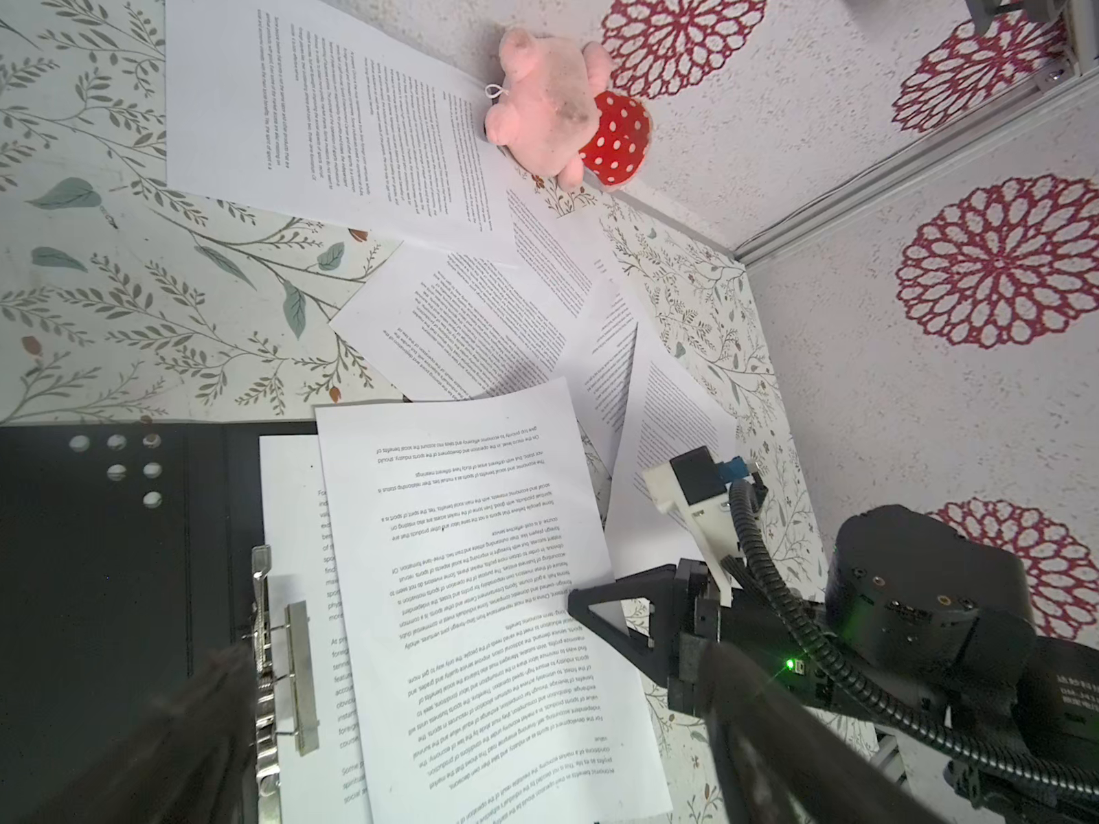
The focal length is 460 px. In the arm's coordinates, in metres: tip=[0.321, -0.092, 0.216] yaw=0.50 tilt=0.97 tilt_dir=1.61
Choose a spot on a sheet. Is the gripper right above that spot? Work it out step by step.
Sheet: pixel (320, 124)
Going straight down, the gripper lands at: (280, 629)
Offset right in the image: about -0.015 m (measured in the arm's xy plane; from this camera angle, the point appears right of the landing spot)
Offset up in the image: about 0.351 m
Image right, in the arm's axes = (cos(yaw), sin(yaw)) = (cos(0.50), sin(0.50)) = (0.878, 0.479)
Image up, in the arm's axes = (-sin(yaw), cos(yaw)) = (-0.479, 0.878)
Move = offset right * image right + offset up * image up = -0.015 * (0.878, 0.479) + 0.351 * (-0.479, 0.878) = (-0.181, 0.301) m
Target = tip + move = (0.321, -0.092) + (-0.181, 0.301) = (0.140, 0.209) m
Length of the move = sqrt((-0.181)^2 + 0.301^2) = 0.351 m
Lined up (within 0.02 m)? 0.351 >= 0.02, so no
